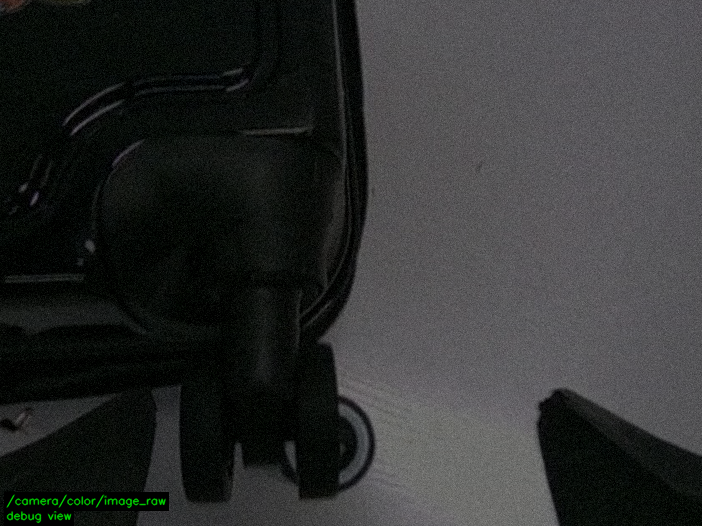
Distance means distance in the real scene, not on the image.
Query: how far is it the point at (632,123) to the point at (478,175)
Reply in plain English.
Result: A straight line from the point at (632,123) to the point at (478,175) would be 4.8 in long.
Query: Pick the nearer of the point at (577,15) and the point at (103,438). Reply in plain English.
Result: Between the point at (577,15) and the point at (103,438), the one more in the foreground is the point at (103,438).
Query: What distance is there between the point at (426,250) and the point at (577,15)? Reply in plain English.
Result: The real-world distance between the point at (426,250) and the point at (577,15) is approximately 8.5 in.
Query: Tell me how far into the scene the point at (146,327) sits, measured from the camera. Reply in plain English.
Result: The photo places the point at (146,327) at a depth of 8.4 in.
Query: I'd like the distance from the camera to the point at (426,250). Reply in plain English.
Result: The point at (426,250) lies at roughly 16.9 in from the camera.
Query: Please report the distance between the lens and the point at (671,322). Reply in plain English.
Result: The point at (671,322) sits 16.8 in from the camera.
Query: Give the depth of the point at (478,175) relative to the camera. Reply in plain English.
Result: The estimated depth of the point at (478,175) from the camera is 17.6 in.
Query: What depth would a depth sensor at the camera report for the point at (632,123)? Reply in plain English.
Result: The range from the camera to the point at (632,123) is 18.4 in.
